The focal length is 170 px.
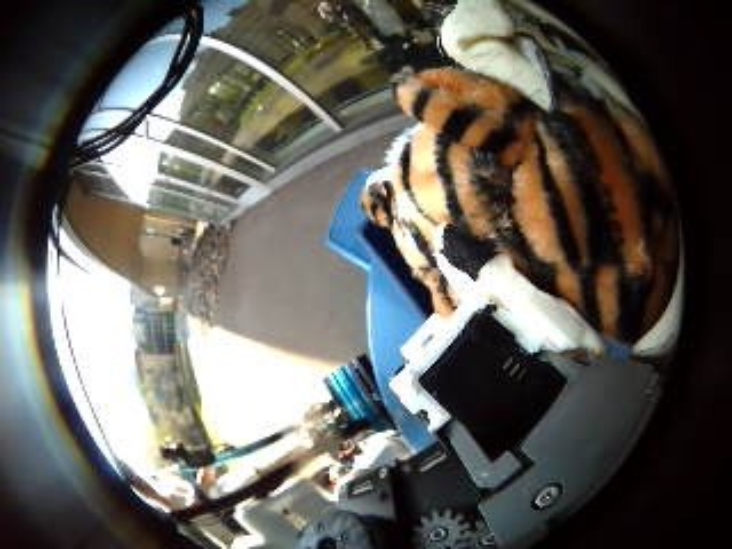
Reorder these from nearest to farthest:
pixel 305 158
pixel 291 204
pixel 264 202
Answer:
pixel 305 158 → pixel 291 204 → pixel 264 202

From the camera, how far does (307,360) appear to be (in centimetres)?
154.6

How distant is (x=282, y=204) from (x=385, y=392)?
246.1 centimetres

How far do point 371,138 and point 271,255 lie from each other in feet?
6.01

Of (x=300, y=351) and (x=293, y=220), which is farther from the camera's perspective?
(x=293, y=220)

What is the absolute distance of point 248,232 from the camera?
107.35 inches

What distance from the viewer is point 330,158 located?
1.74 m

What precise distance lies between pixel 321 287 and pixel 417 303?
1.40m

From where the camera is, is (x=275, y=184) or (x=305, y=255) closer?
(x=305, y=255)

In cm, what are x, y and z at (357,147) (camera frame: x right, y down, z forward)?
(-6.8, -125.8, 155.6)

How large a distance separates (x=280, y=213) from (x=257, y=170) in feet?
2.60

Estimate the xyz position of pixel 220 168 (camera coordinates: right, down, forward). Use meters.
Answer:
(-1.984, -1.412, 1.721)

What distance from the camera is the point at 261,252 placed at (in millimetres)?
2304

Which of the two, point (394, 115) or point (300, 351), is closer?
point (394, 115)

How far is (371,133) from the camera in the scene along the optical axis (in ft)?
4.41

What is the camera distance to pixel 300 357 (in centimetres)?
160.2

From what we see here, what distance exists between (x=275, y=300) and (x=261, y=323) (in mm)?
482

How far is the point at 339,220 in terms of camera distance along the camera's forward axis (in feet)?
2.97

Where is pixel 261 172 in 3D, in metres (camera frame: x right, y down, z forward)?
(-1.497, -1.425, 2.100)

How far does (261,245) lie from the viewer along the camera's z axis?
2332 millimetres

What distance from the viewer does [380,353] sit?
37.5cm

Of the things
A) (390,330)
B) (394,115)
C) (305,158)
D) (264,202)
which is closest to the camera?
(390,330)

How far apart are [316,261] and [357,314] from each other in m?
0.67
